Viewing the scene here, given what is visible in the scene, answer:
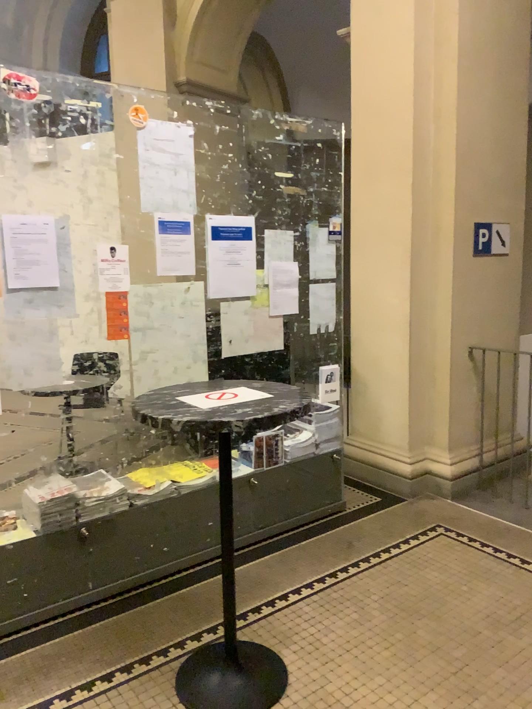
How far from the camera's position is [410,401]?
3.99m

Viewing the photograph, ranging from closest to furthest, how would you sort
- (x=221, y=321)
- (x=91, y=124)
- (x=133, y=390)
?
(x=91, y=124) → (x=133, y=390) → (x=221, y=321)

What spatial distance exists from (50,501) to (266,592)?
1101mm

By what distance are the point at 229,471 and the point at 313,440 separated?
2.22ft

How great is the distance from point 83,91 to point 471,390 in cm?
310

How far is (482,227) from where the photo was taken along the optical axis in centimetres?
400

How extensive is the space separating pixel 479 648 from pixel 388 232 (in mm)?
2521

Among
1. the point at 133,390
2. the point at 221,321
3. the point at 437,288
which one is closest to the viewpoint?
the point at 133,390

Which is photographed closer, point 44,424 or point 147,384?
point 44,424

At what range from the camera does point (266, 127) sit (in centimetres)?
314

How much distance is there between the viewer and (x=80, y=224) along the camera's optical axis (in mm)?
2600

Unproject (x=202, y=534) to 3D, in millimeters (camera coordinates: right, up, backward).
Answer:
(-339, -1018, -3184)

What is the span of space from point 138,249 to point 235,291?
1.94ft

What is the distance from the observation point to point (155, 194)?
2.81m

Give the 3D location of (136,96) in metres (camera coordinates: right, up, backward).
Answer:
(-0.59, 1.15, -2.69)

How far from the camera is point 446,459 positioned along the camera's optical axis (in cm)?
400

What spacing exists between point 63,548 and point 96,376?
2.64 feet

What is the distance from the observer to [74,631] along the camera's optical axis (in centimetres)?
257

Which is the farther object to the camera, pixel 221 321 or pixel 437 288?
pixel 437 288

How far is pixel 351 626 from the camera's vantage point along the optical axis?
256 cm

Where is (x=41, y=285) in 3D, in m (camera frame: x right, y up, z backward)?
(-0.95, 0.26, -2.51)

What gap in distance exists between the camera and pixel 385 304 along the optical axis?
4.04 meters

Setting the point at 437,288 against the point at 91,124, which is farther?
the point at 437,288
